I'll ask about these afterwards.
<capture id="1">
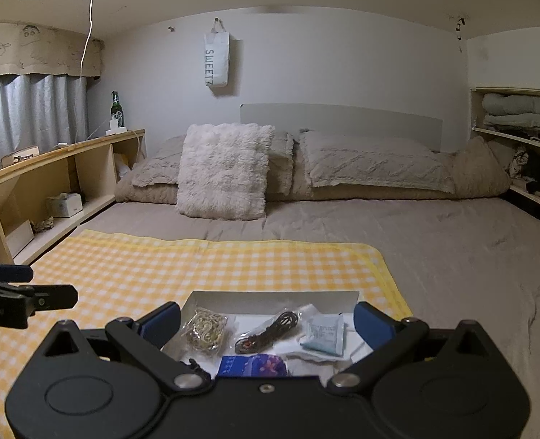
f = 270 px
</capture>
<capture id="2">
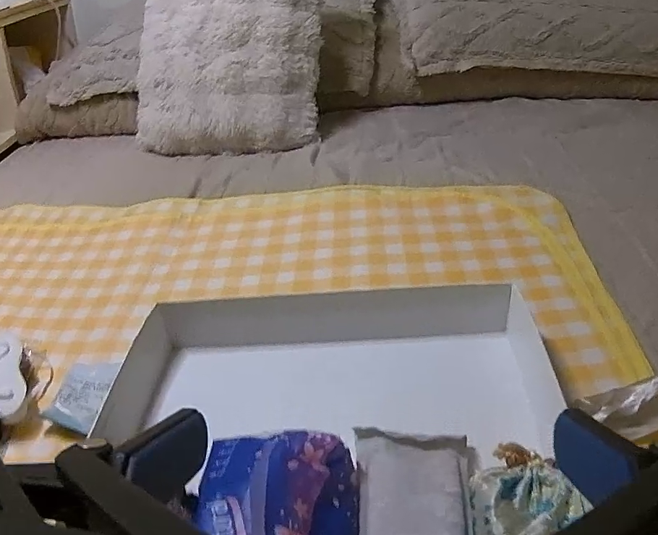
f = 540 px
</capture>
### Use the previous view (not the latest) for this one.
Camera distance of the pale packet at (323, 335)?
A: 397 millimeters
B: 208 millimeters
A: 397 millimeters

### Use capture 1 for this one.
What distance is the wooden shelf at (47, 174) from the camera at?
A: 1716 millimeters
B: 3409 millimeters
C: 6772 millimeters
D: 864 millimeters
D: 864 millimeters

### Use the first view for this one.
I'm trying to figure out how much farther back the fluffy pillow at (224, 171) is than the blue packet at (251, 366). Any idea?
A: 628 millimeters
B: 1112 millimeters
A: 628 millimeters

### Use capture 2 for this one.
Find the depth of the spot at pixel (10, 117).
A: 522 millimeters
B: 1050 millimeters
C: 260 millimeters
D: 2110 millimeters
B: 1050 millimeters

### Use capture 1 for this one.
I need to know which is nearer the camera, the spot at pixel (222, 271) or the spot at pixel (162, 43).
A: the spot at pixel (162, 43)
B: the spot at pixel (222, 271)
B: the spot at pixel (222, 271)

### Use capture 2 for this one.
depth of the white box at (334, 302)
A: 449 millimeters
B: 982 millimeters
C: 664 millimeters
A: 449 millimeters

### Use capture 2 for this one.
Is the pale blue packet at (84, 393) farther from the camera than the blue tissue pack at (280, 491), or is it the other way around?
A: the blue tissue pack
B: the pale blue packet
B: the pale blue packet

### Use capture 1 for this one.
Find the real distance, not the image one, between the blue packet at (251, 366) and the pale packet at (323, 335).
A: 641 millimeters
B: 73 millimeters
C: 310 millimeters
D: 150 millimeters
D: 150 millimeters

